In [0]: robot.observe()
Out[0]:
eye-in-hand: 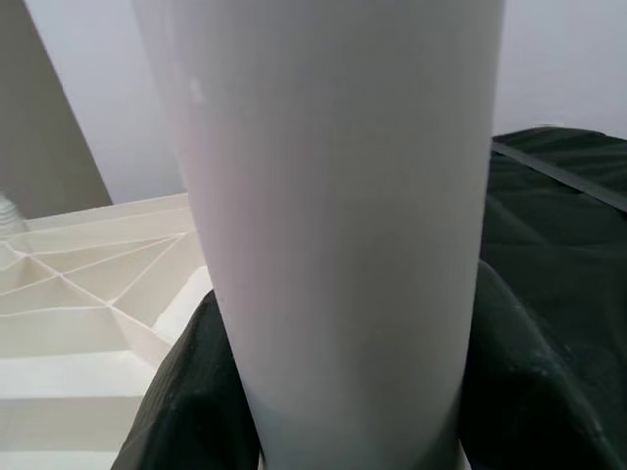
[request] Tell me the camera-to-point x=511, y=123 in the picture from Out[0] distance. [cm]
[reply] 47.4
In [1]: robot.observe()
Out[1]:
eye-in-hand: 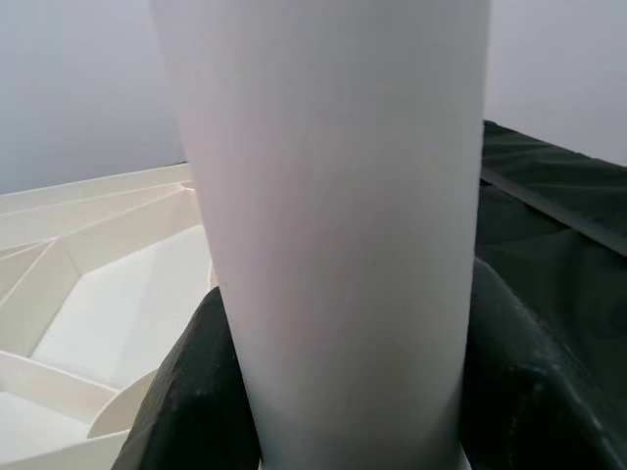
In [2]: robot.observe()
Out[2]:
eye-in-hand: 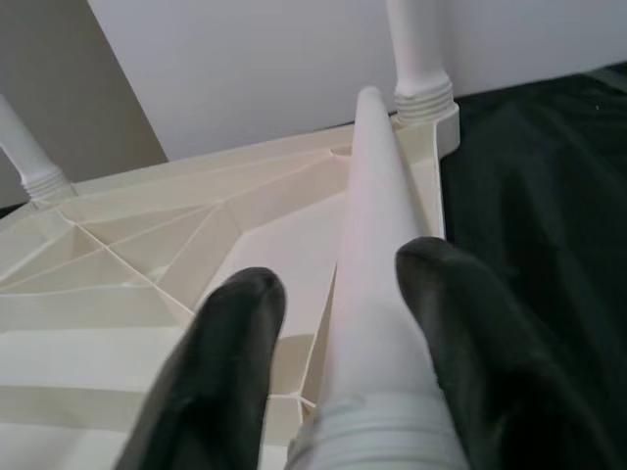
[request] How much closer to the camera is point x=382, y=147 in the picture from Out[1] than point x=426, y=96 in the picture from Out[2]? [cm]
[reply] 29.4
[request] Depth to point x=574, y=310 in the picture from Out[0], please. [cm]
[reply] 18.4
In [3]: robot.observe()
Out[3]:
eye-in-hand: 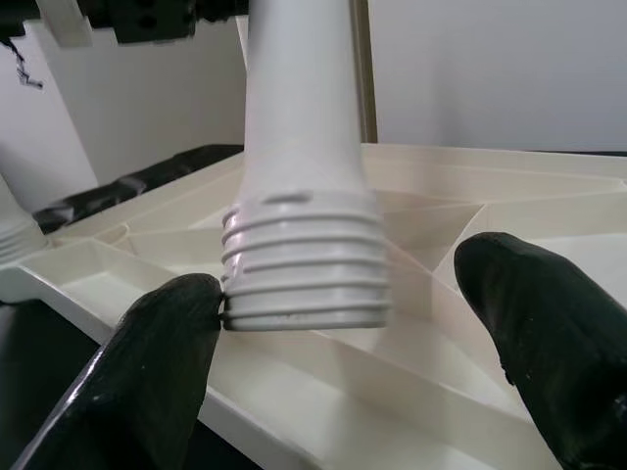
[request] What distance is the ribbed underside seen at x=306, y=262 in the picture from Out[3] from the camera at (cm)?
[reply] 8.5
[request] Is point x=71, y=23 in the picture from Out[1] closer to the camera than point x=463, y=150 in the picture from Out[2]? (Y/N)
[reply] N
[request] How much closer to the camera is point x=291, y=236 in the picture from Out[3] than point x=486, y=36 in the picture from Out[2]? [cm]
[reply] 29.6
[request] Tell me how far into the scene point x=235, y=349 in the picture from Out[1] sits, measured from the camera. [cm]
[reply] 6.2
